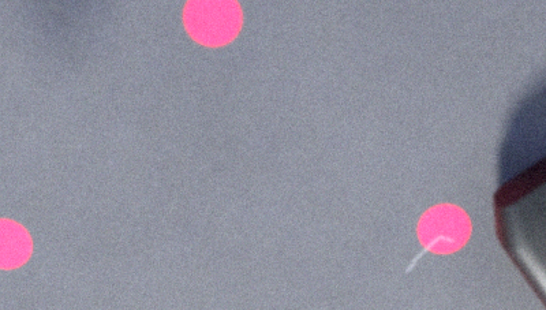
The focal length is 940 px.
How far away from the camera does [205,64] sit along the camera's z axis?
0.146 meters

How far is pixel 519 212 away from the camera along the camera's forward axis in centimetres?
14.1

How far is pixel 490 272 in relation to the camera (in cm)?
15.6

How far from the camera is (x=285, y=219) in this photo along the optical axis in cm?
15.3

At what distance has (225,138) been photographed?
149mm

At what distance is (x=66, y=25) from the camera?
5.68 inches
